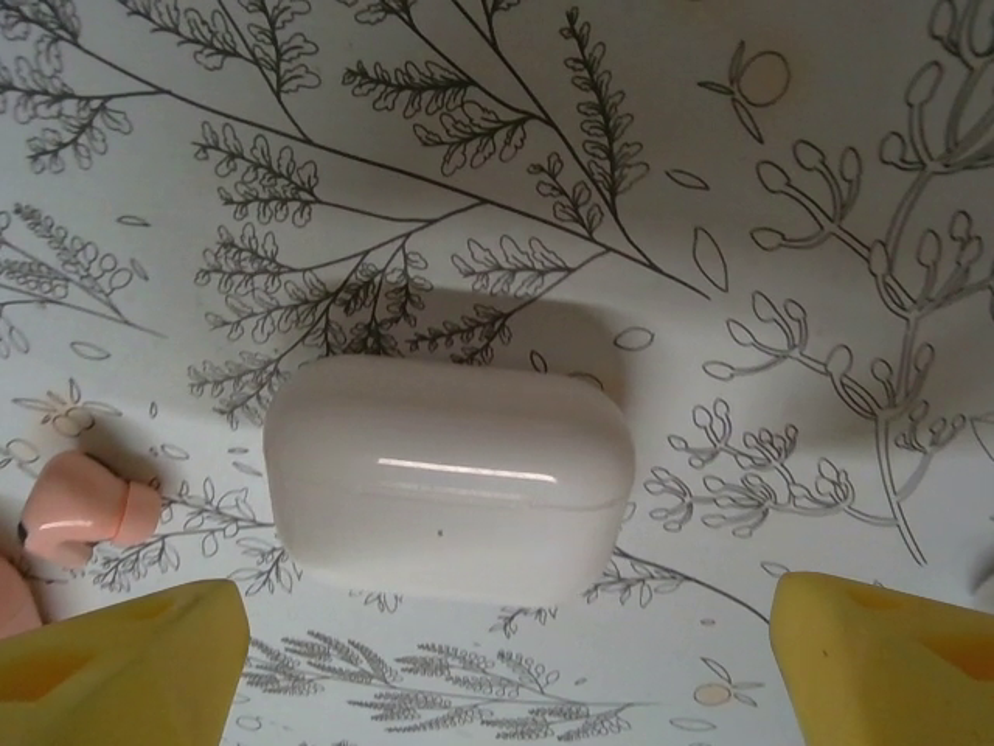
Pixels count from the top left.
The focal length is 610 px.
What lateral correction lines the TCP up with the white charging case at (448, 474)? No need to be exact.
Left: 0.01m
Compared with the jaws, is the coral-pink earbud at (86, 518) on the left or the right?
Left
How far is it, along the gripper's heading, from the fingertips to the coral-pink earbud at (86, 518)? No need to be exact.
0.02m
